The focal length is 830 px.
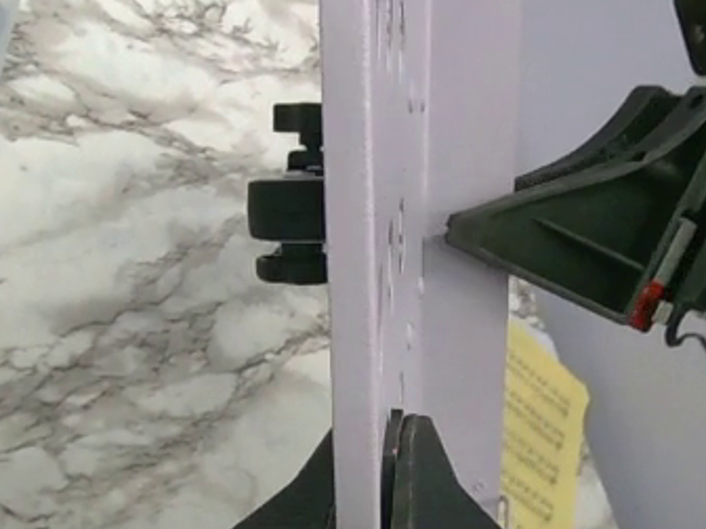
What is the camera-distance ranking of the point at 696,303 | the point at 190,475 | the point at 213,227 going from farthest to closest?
the point at 213,227 → the point at 190,475 → the point at 696,303

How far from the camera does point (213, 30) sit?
2.367ft

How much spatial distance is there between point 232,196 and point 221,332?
119 mm

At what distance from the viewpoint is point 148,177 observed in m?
0.61

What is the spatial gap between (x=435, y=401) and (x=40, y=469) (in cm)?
24.9

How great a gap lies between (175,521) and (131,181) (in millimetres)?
238

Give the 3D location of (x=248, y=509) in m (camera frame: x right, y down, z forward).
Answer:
(-0.069, 0.163, 0.544)

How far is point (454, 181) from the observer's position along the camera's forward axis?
324mm

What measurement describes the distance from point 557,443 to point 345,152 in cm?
75.3

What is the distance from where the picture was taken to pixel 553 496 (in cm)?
75.4

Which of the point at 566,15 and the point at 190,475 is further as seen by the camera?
the point at 566,15

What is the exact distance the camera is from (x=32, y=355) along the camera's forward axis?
49.5 cm

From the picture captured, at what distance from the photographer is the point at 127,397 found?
1.718 feet

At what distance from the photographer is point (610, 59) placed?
0.85 metres

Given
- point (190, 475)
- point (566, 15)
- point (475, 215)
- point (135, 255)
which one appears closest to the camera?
point (475, 215)

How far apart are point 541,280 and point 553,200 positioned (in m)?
0.03

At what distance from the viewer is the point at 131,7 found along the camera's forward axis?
67.0 centimetres

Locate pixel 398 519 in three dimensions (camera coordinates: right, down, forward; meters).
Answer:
(0.005, 0.029, 0.092)

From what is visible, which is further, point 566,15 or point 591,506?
point 566,15

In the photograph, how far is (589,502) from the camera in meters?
0.79

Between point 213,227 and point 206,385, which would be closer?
point 206,385

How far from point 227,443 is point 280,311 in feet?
0.39

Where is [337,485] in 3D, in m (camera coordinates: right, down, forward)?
(-0.002, 0.027, 0.098)
